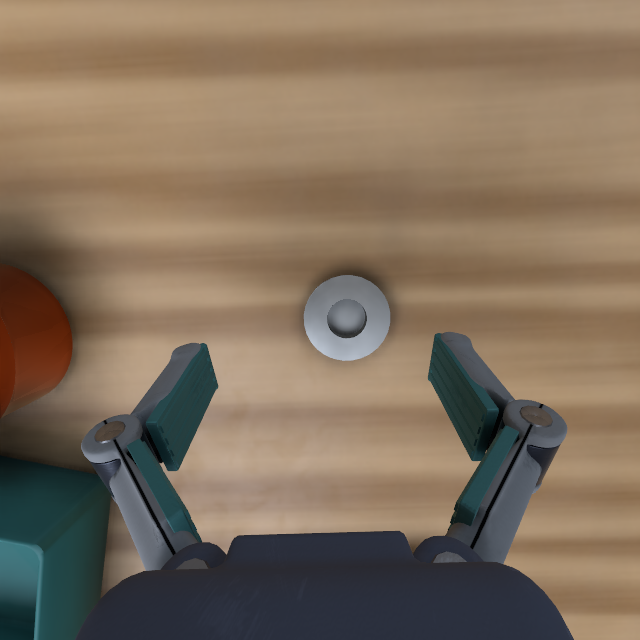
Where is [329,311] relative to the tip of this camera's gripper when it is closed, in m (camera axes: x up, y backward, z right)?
(0.023, -0.054, 0.005)

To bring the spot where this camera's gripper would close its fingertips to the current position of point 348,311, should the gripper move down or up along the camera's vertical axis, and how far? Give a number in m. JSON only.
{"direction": "up", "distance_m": 0.023}

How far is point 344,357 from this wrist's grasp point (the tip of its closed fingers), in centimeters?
5.3

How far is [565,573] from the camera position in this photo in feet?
0.72

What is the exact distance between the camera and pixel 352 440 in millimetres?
203

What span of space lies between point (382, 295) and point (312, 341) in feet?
0.16

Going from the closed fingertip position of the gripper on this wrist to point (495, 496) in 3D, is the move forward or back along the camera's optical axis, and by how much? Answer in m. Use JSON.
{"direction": "back", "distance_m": 0.067}

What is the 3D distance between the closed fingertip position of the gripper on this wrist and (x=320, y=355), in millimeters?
59

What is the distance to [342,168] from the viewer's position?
17.5cm

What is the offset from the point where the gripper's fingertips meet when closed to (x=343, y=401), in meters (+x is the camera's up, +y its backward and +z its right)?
(-0.036, -0.063, 0.015)

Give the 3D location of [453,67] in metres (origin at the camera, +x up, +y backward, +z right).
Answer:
(0.138, -0.166, 0.073)

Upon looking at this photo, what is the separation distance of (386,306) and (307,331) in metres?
0.05

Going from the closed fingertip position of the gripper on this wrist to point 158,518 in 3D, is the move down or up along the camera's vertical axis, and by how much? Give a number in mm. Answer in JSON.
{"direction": "down", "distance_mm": 26}

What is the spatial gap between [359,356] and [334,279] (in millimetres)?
49

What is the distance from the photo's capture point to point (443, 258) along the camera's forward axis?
18.3 centimetres

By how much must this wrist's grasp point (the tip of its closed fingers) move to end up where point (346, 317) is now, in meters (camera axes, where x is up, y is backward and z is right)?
(0.019, -0.054, 0.016)

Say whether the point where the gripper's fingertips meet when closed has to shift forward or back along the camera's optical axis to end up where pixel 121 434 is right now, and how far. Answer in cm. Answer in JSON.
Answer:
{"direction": "back", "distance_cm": 4.8}

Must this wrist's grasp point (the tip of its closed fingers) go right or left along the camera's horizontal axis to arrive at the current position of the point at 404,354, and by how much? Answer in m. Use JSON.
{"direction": "right", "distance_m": 0.053}

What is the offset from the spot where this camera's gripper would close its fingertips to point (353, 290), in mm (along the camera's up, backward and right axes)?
(35, -43, 19)

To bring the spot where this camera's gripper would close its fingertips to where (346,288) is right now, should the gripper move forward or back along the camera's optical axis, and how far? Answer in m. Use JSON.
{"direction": "forward", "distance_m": 0.043}
